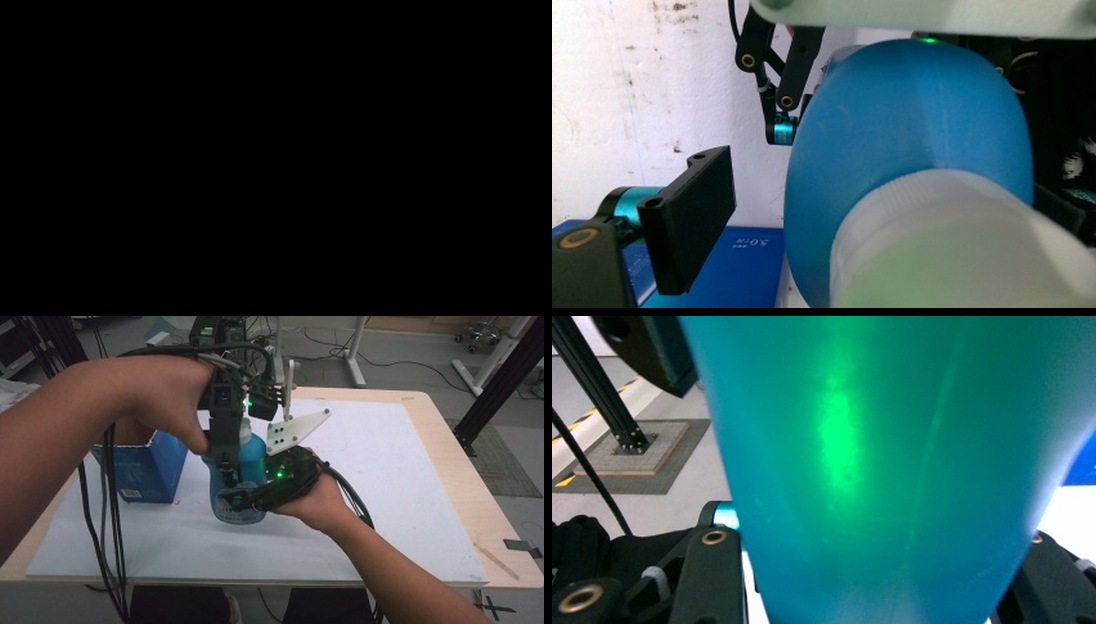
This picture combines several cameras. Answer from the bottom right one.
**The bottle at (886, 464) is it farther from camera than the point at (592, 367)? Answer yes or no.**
No.

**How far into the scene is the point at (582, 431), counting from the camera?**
About 162 centimetres.

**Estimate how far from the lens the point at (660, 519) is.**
About 119 centimetres.

